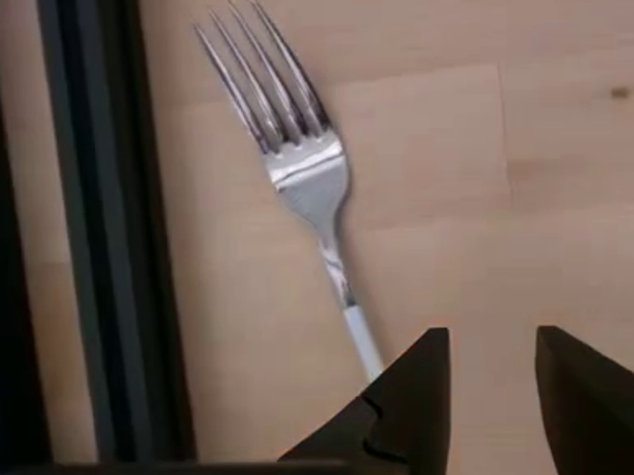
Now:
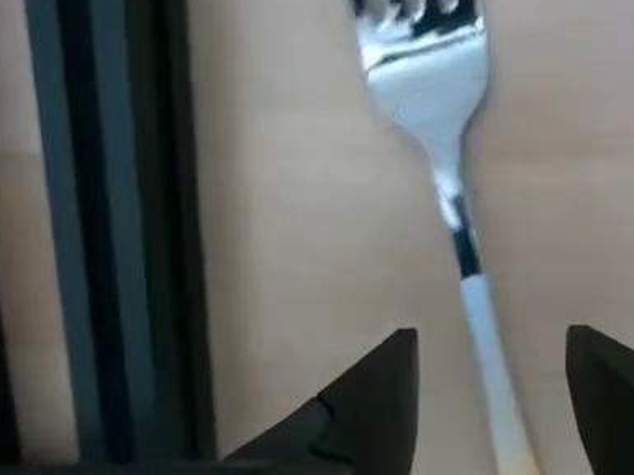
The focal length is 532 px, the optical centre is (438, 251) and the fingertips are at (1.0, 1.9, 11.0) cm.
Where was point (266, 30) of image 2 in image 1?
[208, 166]
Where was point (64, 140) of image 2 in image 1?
[84, 246]
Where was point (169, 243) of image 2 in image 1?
[153, 309]
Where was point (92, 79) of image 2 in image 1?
[100, 207]
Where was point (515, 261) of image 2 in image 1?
[380, 296]
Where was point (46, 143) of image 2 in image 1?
[73, 251]
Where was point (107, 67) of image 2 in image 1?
[108, 198]
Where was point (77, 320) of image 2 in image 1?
[95, 365]
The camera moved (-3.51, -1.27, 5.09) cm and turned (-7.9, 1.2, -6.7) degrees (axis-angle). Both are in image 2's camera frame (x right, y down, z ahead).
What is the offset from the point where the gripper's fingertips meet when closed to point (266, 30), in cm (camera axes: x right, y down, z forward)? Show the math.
In image 1: (208, 166)
Lens distortion: small
Without the rotation = (208, 166) rotated by (7.9, -1.2, 6.7) degrees = (202, 59)
Parallax in x = 202 - 266 = -64 px
Pixels from centre = 202 - 438 = -236 px
Depth = (focal length × move right - pixels from centre × move ahead) / parallax = (532 × (-3.51) - (-236) × 5.09) / (-64) = (-1867.32 - (-1201.24)) / (-64) = -666.08 / (-64) = 10.4 cm
Right of the camera = (x - centre x) × depth / focal length = (266 - 438) × 10.4 / 532 = -3.4 cm
Down from the camera = (y - centre y) × depth / focal length = (30 - 251) × 10.4 / 532 = -4.3 cm
Offset = (right, down, depth) - fingertips = (-3.4, -4.3, 10.4) - (1.0, 1.9, 11.0) = (-4.4, -6.2, -0.6) cm
Between the fingers? no
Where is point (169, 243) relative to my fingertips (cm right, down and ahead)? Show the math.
In image 1: (153, 309)
Lens distortion: small
Without the rotation = (153, 309) rotated by (7.9, -1.2, 6.7) degrees = (138, 201)
Parallax in y = 201 - 243 = -42 px
Pixels from centre = 201 - 251 = -50 px
Depth = (focal length × move down - pixels from centre × move ahead) / parallax = (532 × (-1.27) - (-50) × 5.09) / (-42) = (-675.64 - (-254.5)) / (-42) = -421.14 / (-42) = 10.0 cm
Right of the camera = (x - centre x) × depth / focal length = (169 - 438) × 10.0 / 532 = -5.1 cm
Down from the camera = (y - centre y) × depth / focal length = (243 - 251) × 10.0 / 532 = -0.2 cm
Offset = (right, down, depth) - fingertips = (-5.1, -0.2, 10.0) - (1.0, 1.9, 11.0) = (-6.1, -2.1, -1.0) cm
Between the fingers? no
